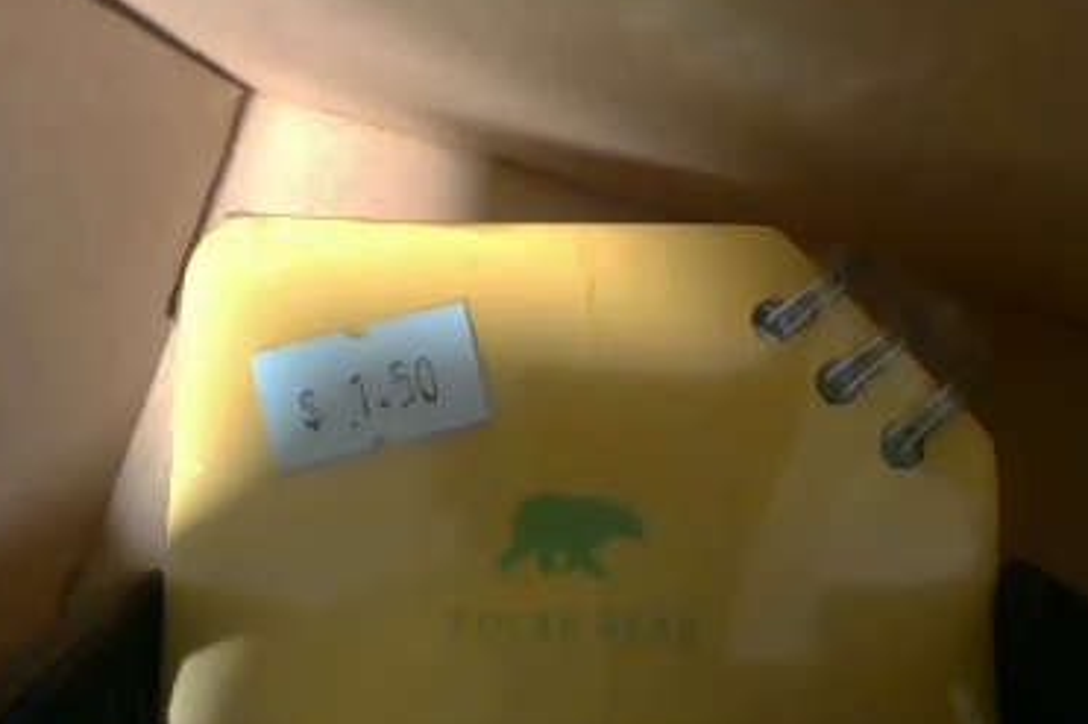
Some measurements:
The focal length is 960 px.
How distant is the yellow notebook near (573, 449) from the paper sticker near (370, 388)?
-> 0.8 in
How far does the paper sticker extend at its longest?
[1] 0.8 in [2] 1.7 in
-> 1
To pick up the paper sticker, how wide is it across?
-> 0.4 in
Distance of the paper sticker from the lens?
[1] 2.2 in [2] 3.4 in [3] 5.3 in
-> 2
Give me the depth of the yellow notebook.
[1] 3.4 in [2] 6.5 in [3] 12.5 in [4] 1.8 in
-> 1
